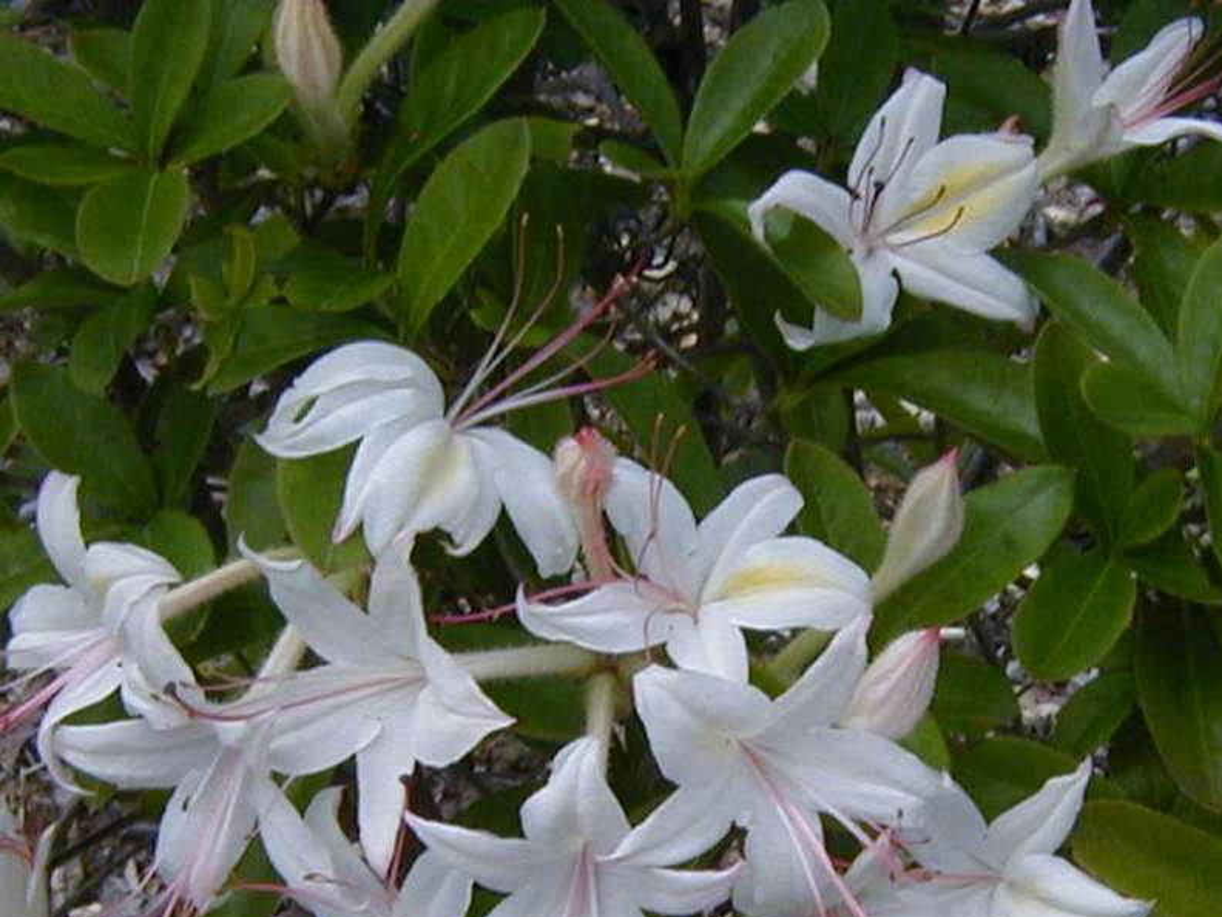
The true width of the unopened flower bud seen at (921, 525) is 0.4 in.
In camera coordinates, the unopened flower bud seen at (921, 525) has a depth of 21.2 in.
